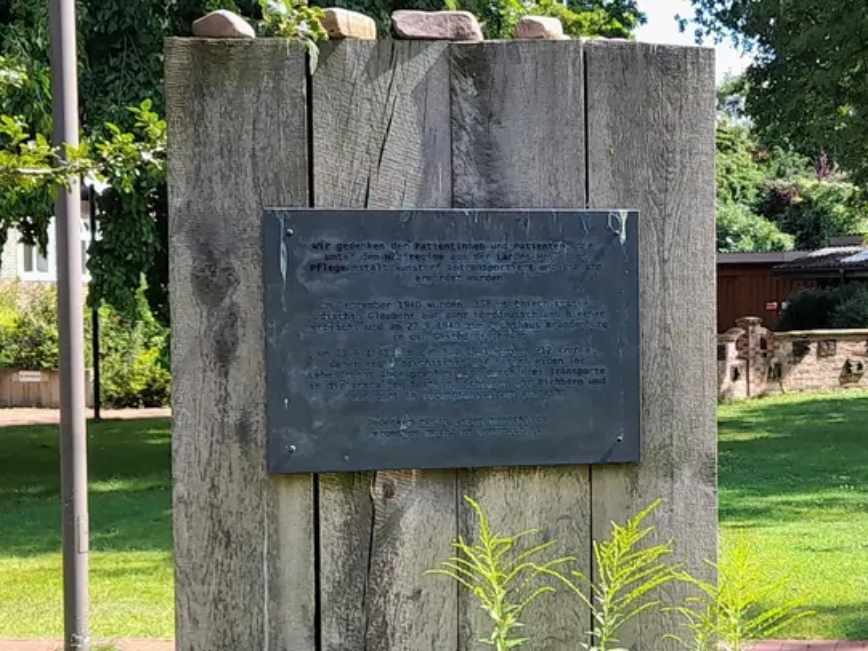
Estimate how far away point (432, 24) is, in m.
3.465
